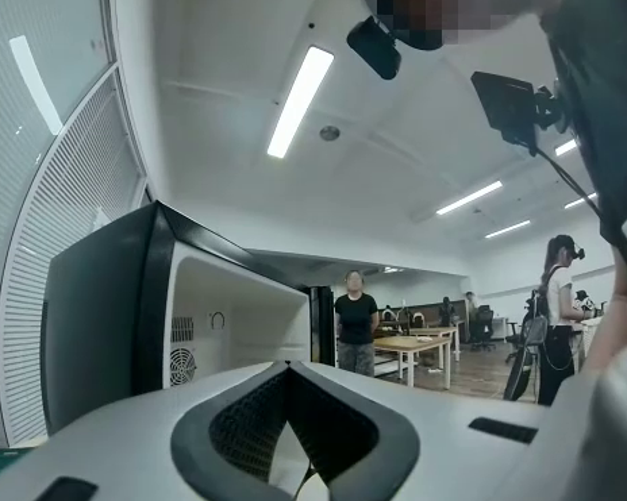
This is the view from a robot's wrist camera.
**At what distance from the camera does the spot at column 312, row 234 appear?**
Its depth is about 3.413 m.

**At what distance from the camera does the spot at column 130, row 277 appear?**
Its depth is about 0.094 m.

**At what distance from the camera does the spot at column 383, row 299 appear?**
Its depth is about 5.083 m.

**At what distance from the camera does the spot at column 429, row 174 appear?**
Its depth is about 3.478 m.

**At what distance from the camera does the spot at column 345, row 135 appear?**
Its depth is about 2.713 m.

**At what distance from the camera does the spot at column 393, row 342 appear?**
Its depth is about 2.735 m.

